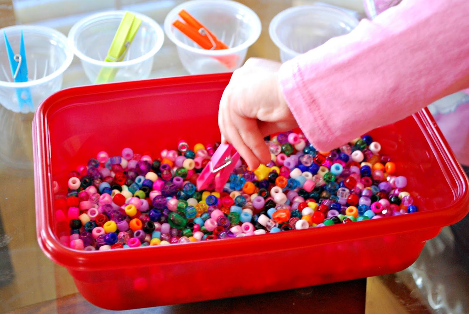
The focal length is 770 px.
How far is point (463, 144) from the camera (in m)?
0.718
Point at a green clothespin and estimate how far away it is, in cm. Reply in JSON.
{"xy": [119, 46], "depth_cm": 69.7}
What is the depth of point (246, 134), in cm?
53.1
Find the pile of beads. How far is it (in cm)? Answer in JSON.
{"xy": [243, 198], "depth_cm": 66.0}
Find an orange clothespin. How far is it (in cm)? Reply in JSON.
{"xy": [198, 32], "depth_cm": 72.0}
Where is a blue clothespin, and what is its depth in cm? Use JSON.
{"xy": [19, 71], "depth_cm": 67.7}
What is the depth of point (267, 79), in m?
0.496
